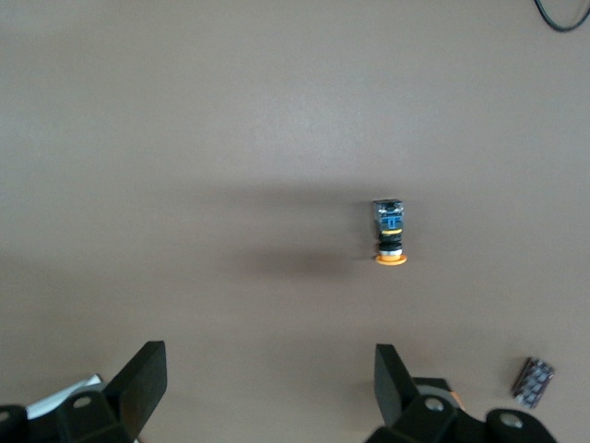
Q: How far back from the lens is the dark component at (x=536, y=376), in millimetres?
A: around 479 millimetres
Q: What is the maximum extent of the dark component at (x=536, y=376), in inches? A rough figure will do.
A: around 3 inches
